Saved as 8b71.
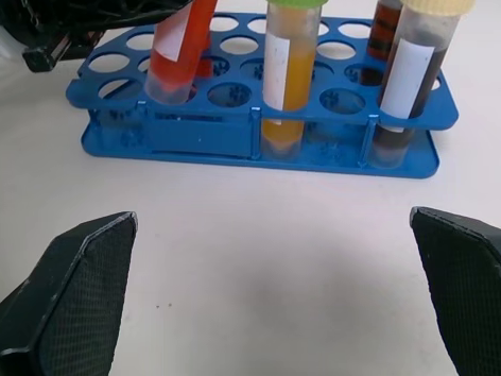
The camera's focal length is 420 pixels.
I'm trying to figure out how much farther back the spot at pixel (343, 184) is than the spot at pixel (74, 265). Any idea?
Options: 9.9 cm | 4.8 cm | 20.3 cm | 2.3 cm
20.3 cm
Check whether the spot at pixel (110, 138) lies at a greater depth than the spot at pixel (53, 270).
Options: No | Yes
Yes
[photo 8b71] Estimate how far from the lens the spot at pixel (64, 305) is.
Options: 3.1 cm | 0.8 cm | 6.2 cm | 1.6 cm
6.2 cm
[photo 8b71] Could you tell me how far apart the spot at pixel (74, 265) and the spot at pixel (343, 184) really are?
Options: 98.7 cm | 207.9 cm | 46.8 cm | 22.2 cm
22.2 cm
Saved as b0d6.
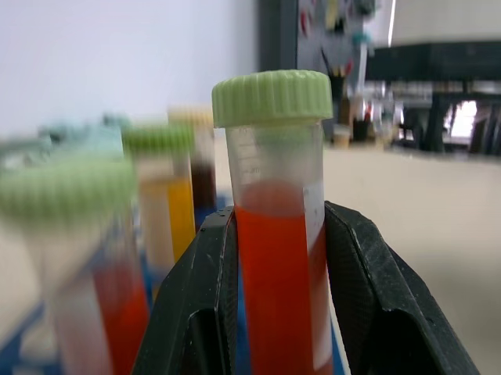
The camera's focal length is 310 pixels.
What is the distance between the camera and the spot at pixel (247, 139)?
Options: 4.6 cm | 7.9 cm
7.9 cm
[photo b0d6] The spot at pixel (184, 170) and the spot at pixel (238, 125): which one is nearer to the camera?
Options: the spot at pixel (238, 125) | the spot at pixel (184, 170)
the spot at pixel (238, 125)
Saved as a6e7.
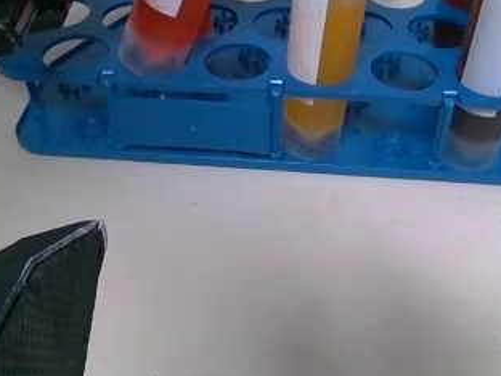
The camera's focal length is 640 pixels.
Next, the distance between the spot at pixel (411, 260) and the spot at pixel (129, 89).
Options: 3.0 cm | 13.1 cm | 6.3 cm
13.1 cm
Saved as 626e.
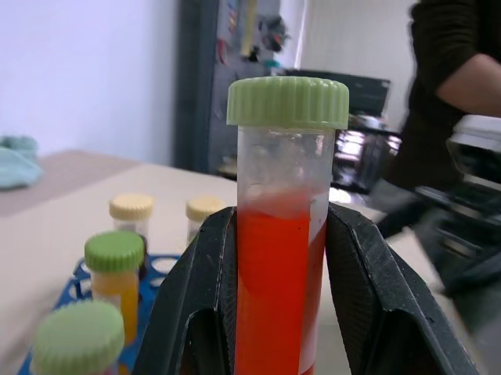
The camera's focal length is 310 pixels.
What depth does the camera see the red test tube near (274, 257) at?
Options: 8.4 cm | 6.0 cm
8.4 cm
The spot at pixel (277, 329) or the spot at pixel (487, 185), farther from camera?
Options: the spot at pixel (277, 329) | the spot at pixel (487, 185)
the spot at pixel (487, 185)
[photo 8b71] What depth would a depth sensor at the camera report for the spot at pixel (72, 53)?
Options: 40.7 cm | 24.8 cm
24.8 cm
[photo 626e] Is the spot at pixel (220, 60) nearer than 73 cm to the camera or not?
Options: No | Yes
No
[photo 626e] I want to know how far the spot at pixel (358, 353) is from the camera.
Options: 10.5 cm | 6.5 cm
6.5 cm
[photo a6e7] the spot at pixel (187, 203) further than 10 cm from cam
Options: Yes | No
Yes
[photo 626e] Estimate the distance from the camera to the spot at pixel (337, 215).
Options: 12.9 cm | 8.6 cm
8.6 cm
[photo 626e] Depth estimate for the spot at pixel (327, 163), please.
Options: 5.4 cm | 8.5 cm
8.5 cm
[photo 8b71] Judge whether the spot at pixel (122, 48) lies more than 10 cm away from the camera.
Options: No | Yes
Yes
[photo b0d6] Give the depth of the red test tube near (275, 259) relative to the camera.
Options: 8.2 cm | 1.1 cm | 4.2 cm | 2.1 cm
8.2 cm
